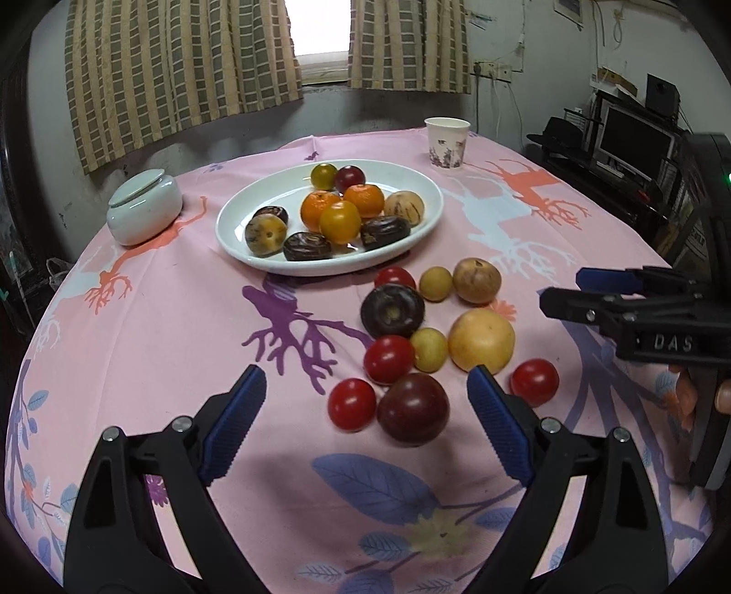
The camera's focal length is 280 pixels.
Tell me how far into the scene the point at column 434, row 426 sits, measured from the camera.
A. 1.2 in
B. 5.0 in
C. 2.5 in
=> B
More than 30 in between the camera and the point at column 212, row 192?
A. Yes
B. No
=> B
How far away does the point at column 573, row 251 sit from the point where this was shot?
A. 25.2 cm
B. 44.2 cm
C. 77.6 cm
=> A
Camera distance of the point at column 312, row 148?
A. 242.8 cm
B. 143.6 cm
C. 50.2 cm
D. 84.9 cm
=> C
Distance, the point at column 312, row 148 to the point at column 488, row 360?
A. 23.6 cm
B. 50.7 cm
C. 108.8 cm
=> B
